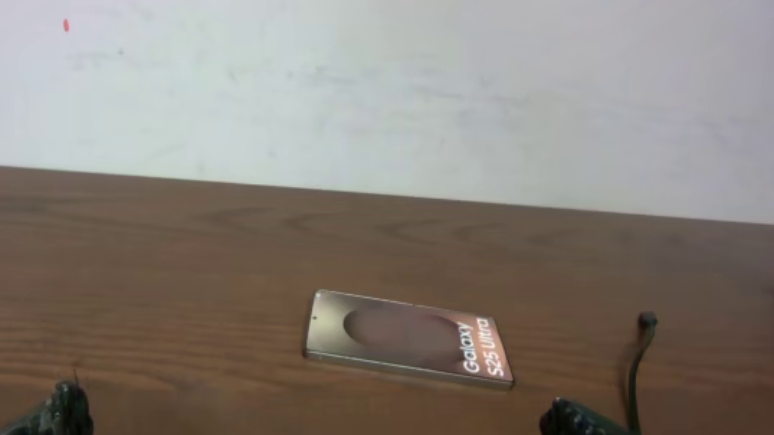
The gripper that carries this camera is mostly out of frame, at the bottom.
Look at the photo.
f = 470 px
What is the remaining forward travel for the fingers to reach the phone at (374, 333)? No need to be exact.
0.24 metres

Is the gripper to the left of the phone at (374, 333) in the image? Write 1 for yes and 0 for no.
1

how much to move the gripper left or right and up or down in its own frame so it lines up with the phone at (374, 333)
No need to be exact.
0.04 metres right, 0.14 metres down

